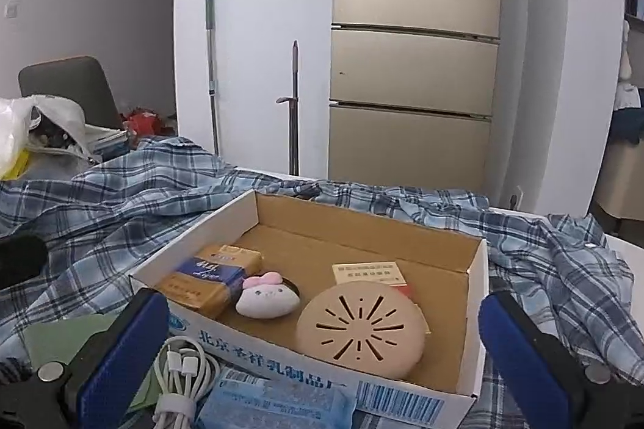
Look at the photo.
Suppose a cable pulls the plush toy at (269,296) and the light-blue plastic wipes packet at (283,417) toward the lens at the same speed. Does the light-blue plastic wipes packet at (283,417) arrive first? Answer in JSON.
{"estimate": "yes"}
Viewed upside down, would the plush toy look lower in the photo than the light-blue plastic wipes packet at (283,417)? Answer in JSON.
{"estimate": "yes"}
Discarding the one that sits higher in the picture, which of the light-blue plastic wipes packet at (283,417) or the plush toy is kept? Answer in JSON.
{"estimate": "the light-blue plastic wipes packet"}
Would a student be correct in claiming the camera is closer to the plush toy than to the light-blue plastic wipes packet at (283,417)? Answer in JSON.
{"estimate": "no"}
